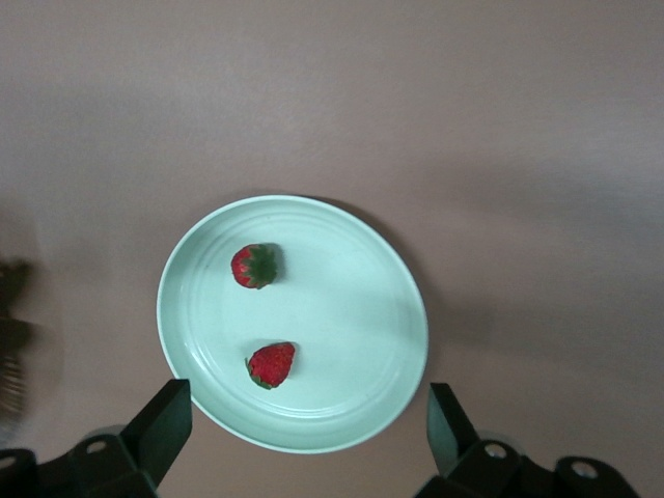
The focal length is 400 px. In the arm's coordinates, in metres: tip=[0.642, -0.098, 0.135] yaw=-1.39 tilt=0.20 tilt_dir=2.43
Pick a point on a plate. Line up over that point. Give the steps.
Plate: at (344, 300)
Where the gripper would land: (349, 301)
Error right in the picture ~ -0.003 m
Error up in the picture ~ 0.001 m
Picture right, in the arm's axes = (cos(yaw), sin(yaw)) = (cos(-1.39), sin(-1.39)) = (0.180, -0.984)
Picture up, in the arm's axes = (-sin(yaw), cos(yaw)) = (0.984, 0.180)
Move = error right * picture right + error up * picture up = -0.003 * (0.180, -0.984) + 0.001 * (0.984, 0.180) = (0.000, 0.003) m
Target = tip + move = (0.642, -0.098) + (0.000, 0.003) = (0.642, -0.095) m
Distance to move = sqrt(0.000**2 + 0.003**2) = 0.003 m
Lined up before the move (within 0.02 m)? 0.003 < 0.02, so yes
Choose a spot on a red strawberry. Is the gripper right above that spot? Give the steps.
Red strawberry: at (268, 367)
Where the gripper would land: (349, 301)
Error right in the picture ~ -0.056 m
Error up in the picture ~ -0.046 m
Picture right, in the arm's axes = (cos(yaw), sin(yaw)) = (cos(-1.39), sin(-1.39)) = (0.180, -0.984)
Picture up, in the arm's axes = (-sin(yaw), cos(yaw)) = (0.984, 0.180)
Move = error right * picture right + error up * picture up = -0.056 * (0.180, -0.984) + (-0.046) * (0.984, 0.180) = (-0.055, 0.047) m
Target = tip + move = (0.642, -0.098) + (-0.055, 0.047) = (0.587, -0.051) m
Distance to move = sqrt((-0.055)**2 + 0.047**2) = 0.072 m
Lined up (within 0.02 m)? 0.072 >= 0.02, so no
